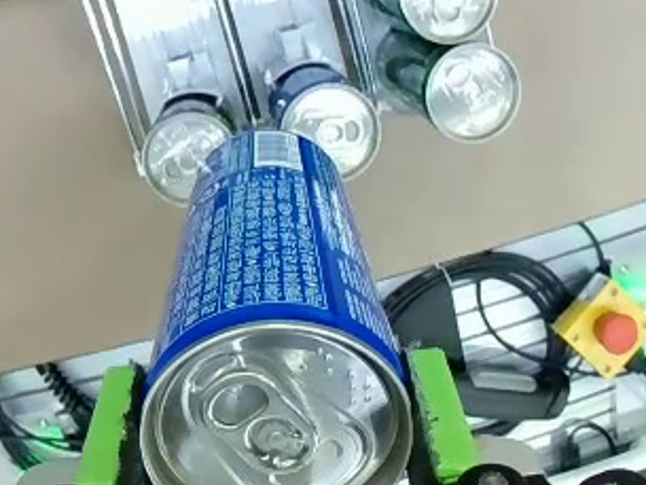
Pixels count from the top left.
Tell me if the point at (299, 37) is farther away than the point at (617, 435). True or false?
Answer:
False
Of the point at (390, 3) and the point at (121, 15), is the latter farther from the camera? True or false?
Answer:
True
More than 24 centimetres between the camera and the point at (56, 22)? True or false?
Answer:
True
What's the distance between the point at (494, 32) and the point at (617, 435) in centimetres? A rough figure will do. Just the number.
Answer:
53
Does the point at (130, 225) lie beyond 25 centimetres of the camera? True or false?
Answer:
True
